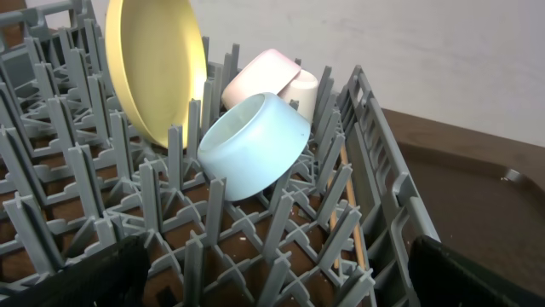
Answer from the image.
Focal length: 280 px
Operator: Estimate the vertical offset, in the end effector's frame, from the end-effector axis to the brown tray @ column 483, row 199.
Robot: Down: 16.8 cm
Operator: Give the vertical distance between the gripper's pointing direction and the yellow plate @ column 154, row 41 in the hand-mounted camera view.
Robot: Up: 5.1 cm
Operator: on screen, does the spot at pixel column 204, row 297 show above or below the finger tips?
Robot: Below
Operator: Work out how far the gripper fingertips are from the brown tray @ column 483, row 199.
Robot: 44.1 cm
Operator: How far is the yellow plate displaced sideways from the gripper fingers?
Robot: Left: 12.8 cm
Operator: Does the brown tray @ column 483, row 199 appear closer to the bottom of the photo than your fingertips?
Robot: No
